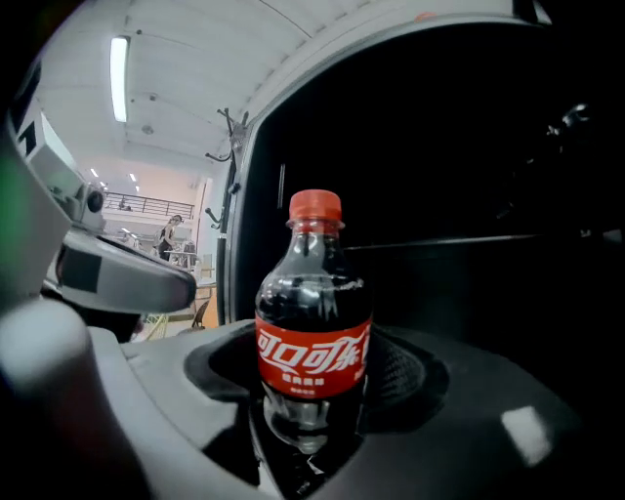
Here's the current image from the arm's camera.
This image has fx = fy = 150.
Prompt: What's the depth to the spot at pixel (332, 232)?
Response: 7.4 cm.

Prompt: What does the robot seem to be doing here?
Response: It seems to be reaching for or gripping a bottle of cola.

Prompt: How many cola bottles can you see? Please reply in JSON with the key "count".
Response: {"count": 1}

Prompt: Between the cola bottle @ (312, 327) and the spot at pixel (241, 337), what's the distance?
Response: 3.7 cm.

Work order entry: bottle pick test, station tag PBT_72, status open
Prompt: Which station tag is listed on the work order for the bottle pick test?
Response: The station tag listed is PBT_72.

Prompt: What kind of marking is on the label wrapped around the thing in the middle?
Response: White Chinese lettering on red

